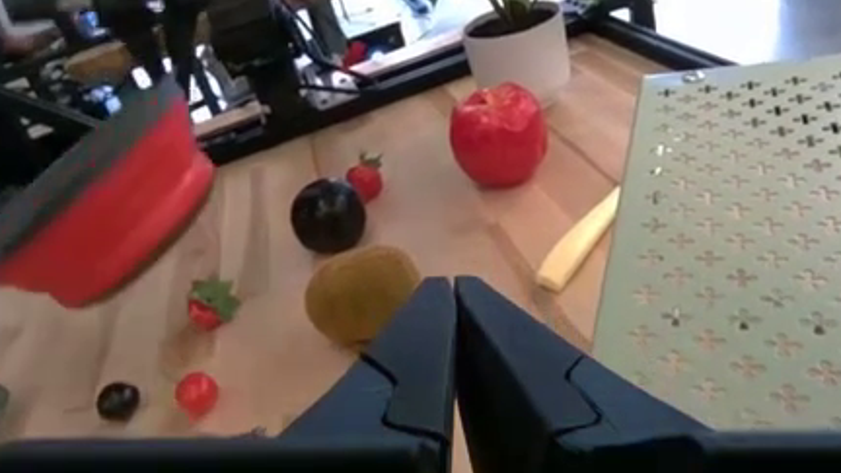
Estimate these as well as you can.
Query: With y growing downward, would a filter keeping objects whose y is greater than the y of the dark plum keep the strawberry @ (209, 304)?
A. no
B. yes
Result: B. yes
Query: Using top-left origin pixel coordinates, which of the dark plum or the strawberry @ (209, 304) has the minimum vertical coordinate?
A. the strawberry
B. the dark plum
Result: B. the dark plum
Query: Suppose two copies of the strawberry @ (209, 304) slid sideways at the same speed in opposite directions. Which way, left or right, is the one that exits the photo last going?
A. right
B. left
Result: A. right
